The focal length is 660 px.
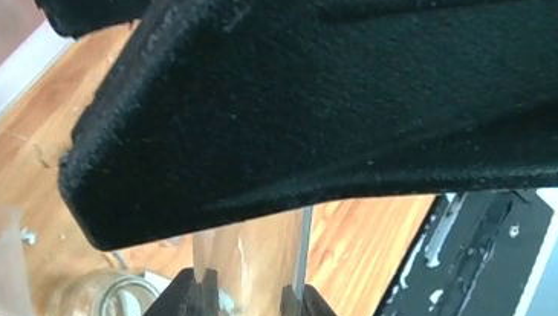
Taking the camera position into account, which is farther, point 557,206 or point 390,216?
point 557,206

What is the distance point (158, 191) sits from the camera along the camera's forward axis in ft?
0.213

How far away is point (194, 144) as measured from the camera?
2.47 inches

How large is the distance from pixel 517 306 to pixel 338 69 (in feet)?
1.810

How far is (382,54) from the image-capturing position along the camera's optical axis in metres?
0.062

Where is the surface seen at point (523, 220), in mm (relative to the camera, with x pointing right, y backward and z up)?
(213, -582, -56)

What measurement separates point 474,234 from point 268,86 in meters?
0.521

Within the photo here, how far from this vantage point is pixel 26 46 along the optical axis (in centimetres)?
23.4

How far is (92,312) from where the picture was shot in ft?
1.181

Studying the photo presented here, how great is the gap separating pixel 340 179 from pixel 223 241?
3.6 centimetres

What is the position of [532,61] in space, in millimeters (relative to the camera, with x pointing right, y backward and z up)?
(25, -68, 9)

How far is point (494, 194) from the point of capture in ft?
1.876

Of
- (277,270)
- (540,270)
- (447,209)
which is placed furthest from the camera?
(540,270)

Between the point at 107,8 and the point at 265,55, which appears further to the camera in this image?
the point at 107,8

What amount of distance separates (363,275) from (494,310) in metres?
0.138

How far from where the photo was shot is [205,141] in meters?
0.063

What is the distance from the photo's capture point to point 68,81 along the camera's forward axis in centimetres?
38.9

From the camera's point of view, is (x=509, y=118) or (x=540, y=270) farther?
(x=540, y=270)

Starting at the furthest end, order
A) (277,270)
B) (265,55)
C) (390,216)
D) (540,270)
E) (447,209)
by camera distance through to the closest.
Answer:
(540,270) → (447,209) → (390,216) → (277,270) → (265,55)

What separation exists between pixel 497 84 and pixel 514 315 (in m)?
0.535

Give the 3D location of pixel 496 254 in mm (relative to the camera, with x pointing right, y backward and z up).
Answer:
(181, -556, -82)

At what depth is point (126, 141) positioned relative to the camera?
6.0 centimetres

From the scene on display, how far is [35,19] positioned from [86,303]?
16.5 cm
